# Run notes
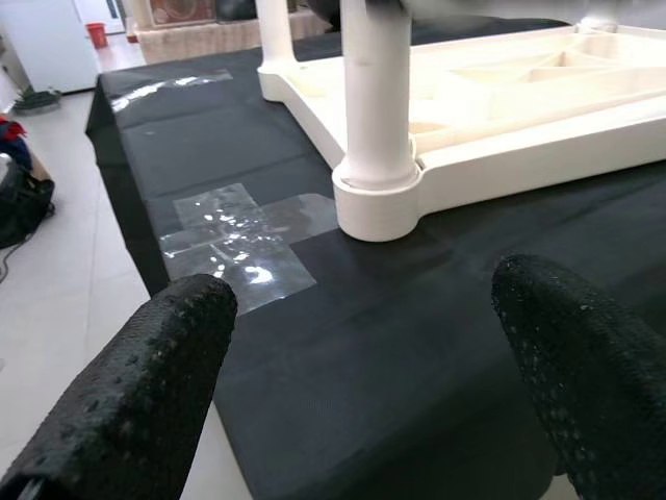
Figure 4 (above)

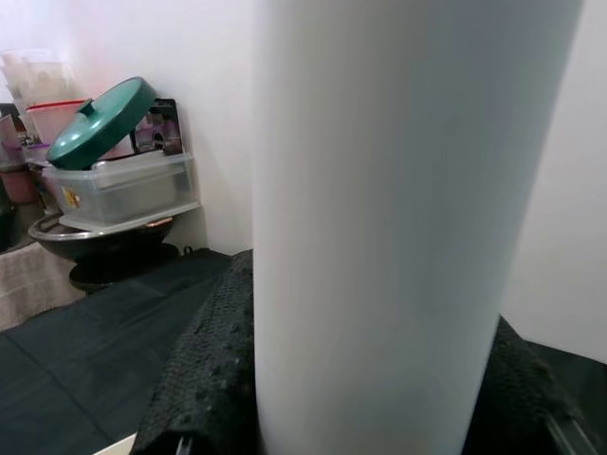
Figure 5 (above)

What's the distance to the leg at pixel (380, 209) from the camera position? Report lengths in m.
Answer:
approximately 0.063 m
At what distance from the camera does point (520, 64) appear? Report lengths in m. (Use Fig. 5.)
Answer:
approximately 0.056 m
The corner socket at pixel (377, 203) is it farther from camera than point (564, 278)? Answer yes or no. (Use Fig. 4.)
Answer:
yes
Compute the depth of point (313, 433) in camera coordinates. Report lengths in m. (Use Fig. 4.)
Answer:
approximately 0.163 m
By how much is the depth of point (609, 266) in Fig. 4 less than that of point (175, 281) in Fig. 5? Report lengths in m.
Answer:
0.591 m
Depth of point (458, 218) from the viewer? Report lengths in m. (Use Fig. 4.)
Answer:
approximately 0.276 m
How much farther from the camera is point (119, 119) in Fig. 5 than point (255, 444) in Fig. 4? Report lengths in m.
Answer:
0.696 m
